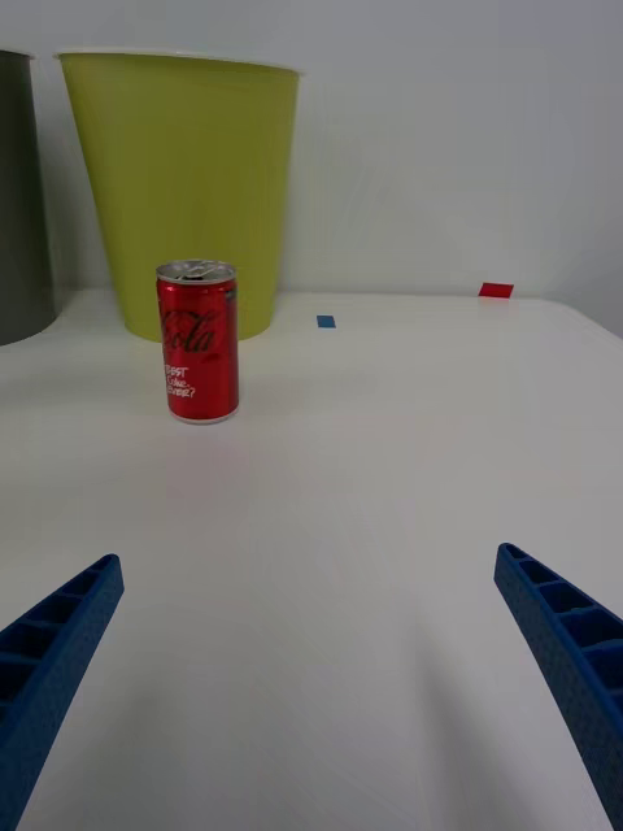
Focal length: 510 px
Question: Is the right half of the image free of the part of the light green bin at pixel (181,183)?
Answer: yes

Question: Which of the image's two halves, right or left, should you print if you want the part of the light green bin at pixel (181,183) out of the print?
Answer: right

